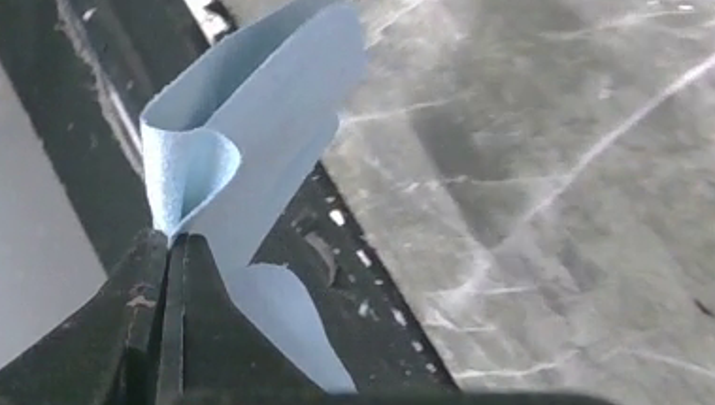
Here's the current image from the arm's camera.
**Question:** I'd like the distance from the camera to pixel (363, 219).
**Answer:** 28 cm

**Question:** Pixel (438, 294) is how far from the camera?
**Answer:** 27 cm

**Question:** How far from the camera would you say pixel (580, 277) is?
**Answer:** 25 cm

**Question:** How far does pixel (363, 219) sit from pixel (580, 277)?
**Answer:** 7 cm

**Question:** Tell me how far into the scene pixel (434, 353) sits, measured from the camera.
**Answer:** 28 cm

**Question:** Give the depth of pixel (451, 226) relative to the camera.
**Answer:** 26 cm

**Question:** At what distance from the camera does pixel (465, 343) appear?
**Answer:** 27 cm

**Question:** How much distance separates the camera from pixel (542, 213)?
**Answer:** 25 cm

